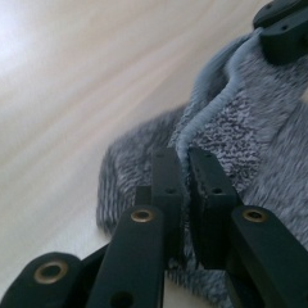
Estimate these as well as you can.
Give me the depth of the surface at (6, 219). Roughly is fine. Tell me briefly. Estimated at 5 in.
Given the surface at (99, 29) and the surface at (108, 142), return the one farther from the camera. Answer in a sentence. The surface at (99, 29) is deeper.
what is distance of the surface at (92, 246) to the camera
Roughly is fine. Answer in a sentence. I'd estimate 5 in.
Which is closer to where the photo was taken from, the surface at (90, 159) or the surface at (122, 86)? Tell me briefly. Going with the surface at (90, 159).
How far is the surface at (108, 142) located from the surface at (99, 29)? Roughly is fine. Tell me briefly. Close to 4 in.
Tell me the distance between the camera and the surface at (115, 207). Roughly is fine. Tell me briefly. About 5 in from the camera.
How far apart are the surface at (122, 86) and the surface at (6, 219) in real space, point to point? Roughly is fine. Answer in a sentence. That's roughly 4 in.
